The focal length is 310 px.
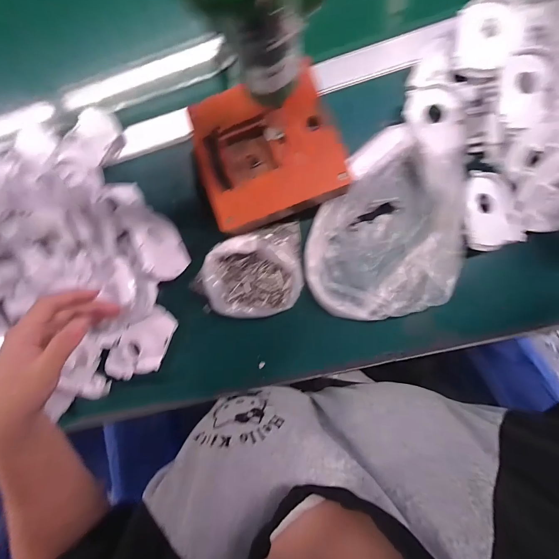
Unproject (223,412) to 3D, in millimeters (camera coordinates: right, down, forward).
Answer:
(-56, 128, 309)

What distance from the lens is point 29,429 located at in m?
0.263

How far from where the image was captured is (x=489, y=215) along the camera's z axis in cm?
36.0

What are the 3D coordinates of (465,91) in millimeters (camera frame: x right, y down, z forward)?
(211, -216, 362)

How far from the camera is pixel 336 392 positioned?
357mm

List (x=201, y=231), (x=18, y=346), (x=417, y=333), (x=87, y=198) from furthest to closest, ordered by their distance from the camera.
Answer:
(x=201, y=231) → (x=417, y=333) → (x=87, y=198) → (x=18, y=346)

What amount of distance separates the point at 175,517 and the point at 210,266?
23.1 centimetres

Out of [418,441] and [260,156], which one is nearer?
[418,441]

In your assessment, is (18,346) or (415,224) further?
(415,224)

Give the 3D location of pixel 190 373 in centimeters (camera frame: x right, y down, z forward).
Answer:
(-12.6, 13.0, 43.7)

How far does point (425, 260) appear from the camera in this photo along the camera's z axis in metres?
0.370

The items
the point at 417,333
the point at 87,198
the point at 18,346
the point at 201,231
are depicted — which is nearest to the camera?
the point at 18,346

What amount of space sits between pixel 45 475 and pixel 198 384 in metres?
0.190

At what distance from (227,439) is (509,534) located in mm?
193

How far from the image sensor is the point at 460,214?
13.73 inches

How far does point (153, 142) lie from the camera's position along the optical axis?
0.464 meters

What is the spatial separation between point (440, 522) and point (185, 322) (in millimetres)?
325

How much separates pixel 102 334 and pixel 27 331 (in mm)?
148

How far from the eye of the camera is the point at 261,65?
200mm

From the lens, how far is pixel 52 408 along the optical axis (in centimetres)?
37.1

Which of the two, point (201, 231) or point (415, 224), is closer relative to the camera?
point (415, 224)

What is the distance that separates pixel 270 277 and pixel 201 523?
244 millimetres

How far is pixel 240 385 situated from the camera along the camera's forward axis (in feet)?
1.464
